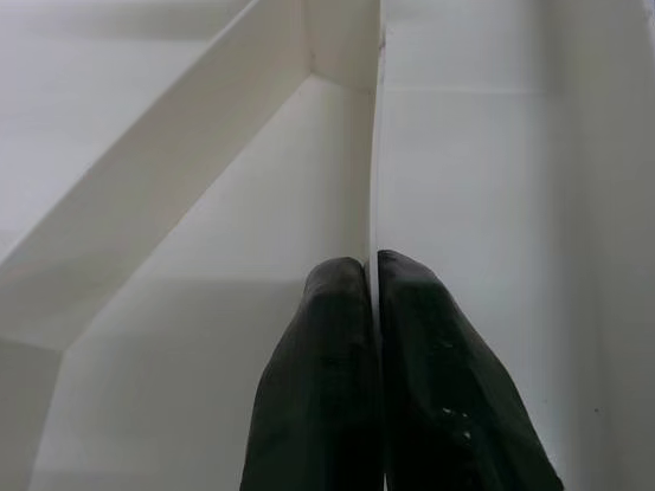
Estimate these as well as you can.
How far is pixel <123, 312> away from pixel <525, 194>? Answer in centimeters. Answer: about 11.0 centimeters
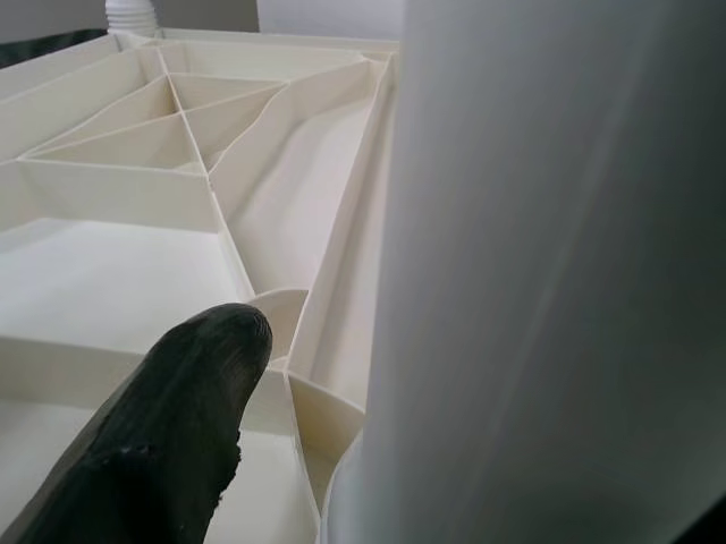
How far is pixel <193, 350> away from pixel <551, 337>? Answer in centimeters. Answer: about 6.1 centimeters
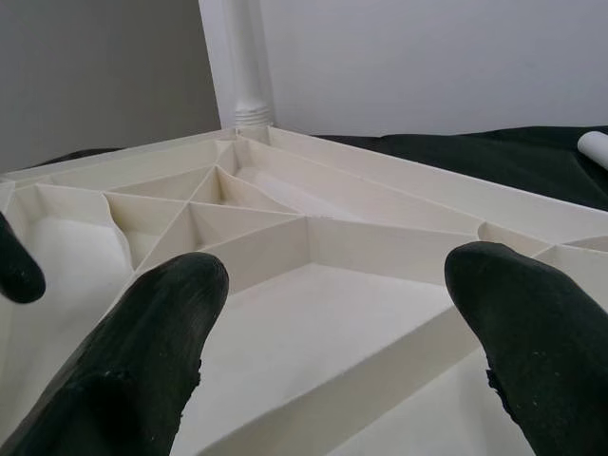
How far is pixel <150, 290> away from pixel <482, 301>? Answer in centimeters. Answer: about 7.1 centimeters
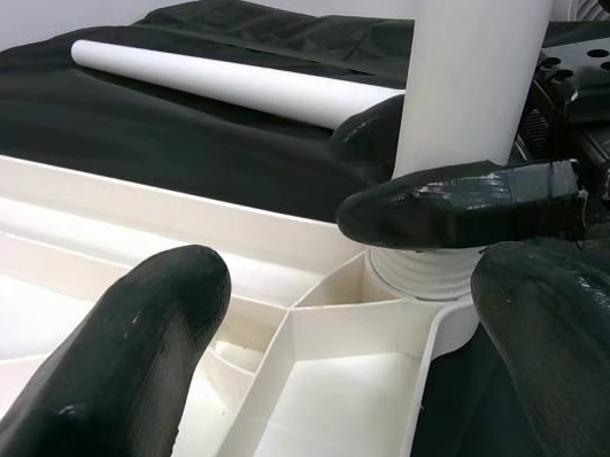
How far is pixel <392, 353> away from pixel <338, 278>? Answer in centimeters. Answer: about 4.1 centimeters
